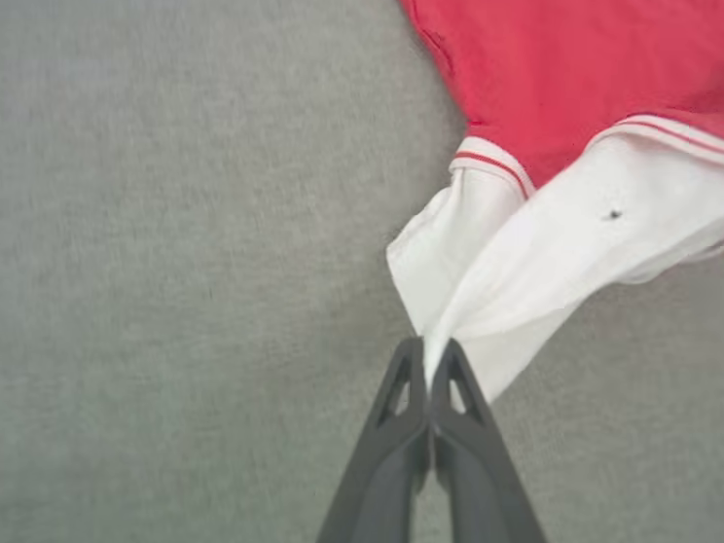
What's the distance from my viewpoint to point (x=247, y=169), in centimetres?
Somewhere near 22.6 centimetres.

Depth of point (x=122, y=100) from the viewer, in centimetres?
The depth is 24.6 centimetres.

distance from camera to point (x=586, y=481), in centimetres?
I'd say 18.0 centimetres.

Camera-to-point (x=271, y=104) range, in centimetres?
Around 24.0 centimetres.

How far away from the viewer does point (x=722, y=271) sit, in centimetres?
It's about 20.1 centimetres away.

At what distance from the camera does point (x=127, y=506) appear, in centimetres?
Its depth is about 18.2 centimetres.

